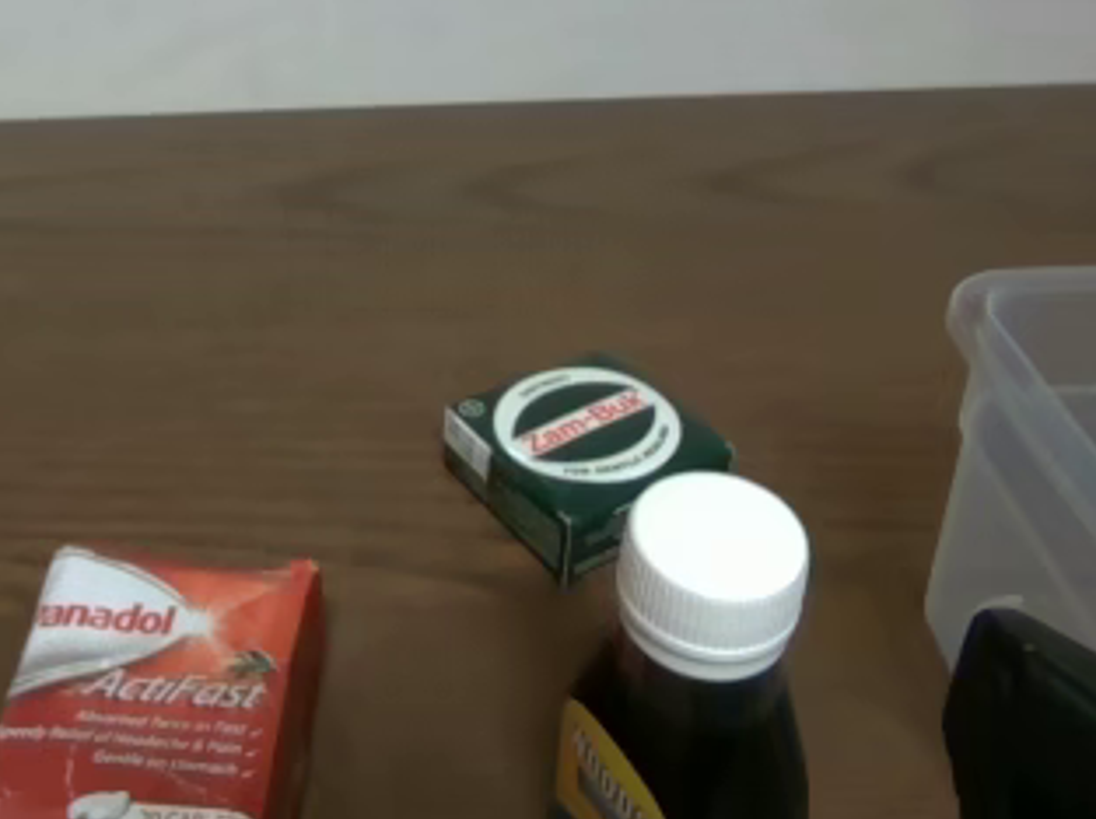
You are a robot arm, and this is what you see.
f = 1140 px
Input: Choose down or up: on screen, which way is the white cap at pixel (x=712, y=568) from the bottle?
A) up
B) down
Output: A
Input: quick depth q: does the bottle need to go farther from the cam or closer to the cam to get to the small green box at pixel (x=572, y=435)?
A) farther
B) closer
Output: A
Input: The white cap at pixel (x=712, y=568) is the goal; which way does the small green box at pixel (x=572, y=435) move relative to the camera: farther or closer?
A) closer
B) farther
Output: A
Input: Considering only the image's vertical axis, to reach the bottle, which way does the small green box at pixel (x=572, y=435) need to move?
A) up
B) down
Output: B
Input: Is the 7 cm opening of the gripper too small for the white cap at pixel (x=712, y=568)?
A) Yes
B) No
Output: B
